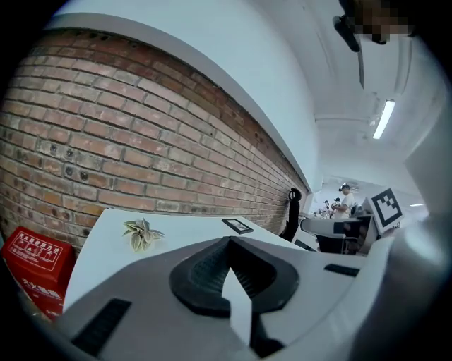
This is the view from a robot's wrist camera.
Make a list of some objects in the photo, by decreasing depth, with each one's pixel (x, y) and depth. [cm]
- black framed marker card: [241, 228]; 52.6 cm
- green succulent plant: [142, 236]; 17.9 cm

